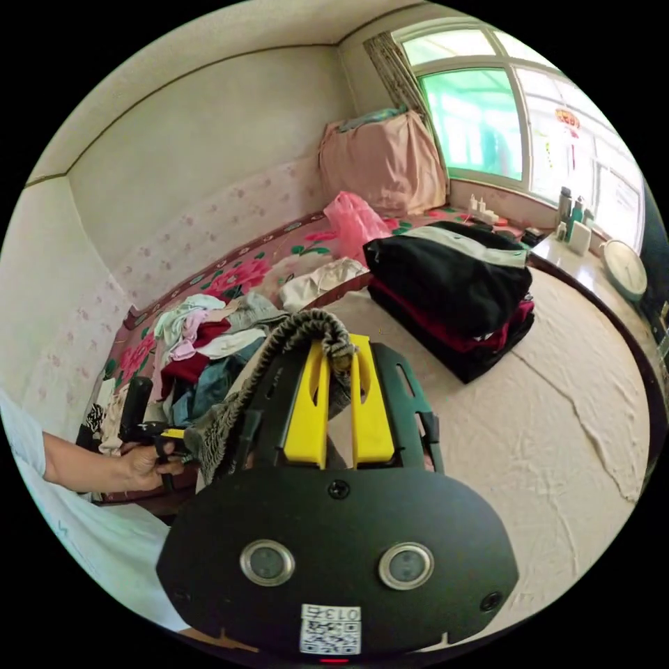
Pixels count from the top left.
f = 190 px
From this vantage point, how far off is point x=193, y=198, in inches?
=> 47.2
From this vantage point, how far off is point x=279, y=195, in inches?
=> 60.2
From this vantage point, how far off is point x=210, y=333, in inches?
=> 18.5
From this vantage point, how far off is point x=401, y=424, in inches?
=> 2.7
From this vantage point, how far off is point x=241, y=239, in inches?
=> 64.0
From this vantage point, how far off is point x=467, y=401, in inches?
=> 10.9
